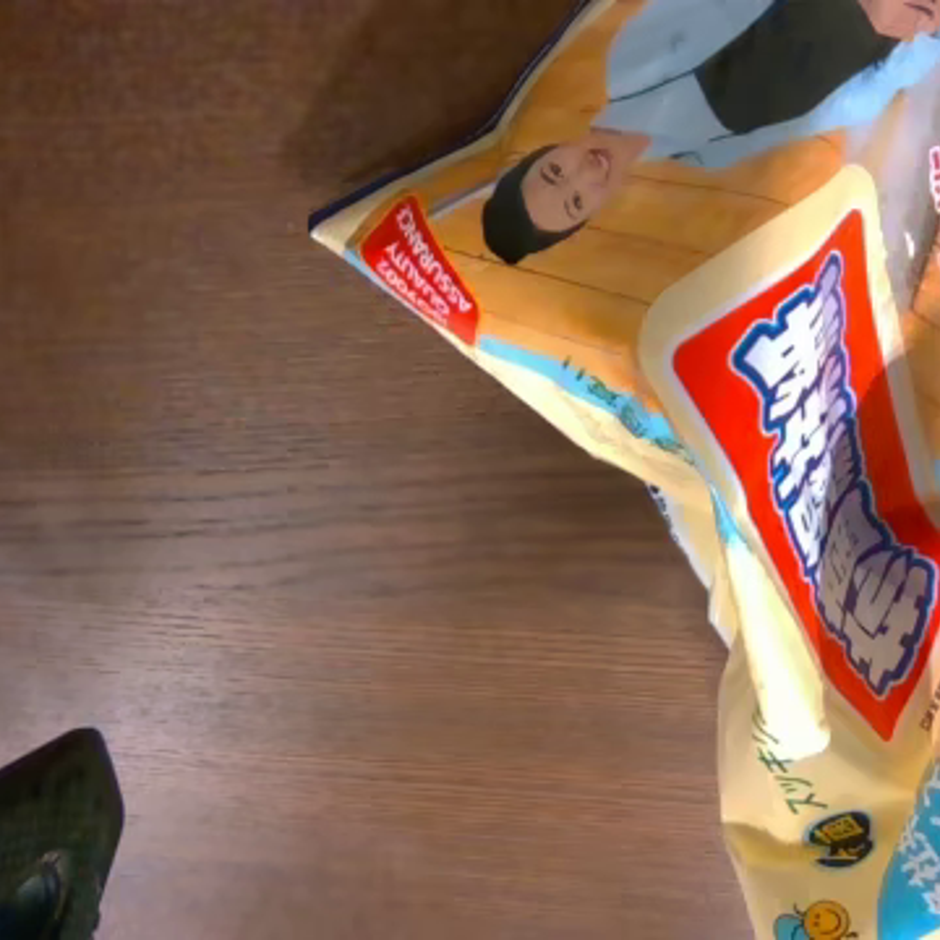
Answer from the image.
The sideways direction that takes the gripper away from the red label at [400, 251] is right.
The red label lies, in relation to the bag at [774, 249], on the left side of it in the image.
